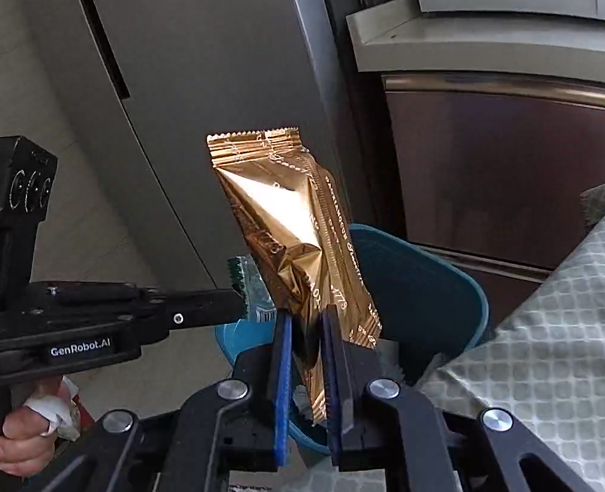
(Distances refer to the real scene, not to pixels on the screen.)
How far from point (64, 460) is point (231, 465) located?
3.5 cm

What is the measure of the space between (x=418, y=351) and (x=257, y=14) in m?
0.46

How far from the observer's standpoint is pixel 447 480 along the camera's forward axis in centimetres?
5.2

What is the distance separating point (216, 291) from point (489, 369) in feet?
0.51

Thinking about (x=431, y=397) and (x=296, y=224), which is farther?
(x=431, y=397)

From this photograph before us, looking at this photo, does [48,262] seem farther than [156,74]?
Yes

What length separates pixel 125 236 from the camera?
4.166 feet

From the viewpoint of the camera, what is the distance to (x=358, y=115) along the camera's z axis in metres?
0.54

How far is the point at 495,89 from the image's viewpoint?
15.67 inches

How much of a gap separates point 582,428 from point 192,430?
0.582 ft

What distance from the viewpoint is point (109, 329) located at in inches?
5.06

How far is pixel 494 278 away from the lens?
1.933 feet

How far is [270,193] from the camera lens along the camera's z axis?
0.385ft

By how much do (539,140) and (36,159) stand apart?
0.53 metres

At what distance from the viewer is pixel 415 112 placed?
0.49m

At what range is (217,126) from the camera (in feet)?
1.98

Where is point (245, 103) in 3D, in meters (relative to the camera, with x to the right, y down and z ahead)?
(-0.087, -0.218, 0.531)

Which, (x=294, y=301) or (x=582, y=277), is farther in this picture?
(x=582, y=277)

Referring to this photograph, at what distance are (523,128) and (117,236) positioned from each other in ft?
4.24

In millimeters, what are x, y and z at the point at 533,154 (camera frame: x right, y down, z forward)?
(318, -123, 423)

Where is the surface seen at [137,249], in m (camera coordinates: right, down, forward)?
(-0.634, 0.016, 1.324)

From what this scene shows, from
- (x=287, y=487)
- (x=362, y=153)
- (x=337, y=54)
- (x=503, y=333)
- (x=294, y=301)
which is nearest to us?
(x=294, y=301)

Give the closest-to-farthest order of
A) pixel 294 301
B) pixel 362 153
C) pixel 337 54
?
1. pixel 294 301
2. pixel 337 54
3. pixel 362 153
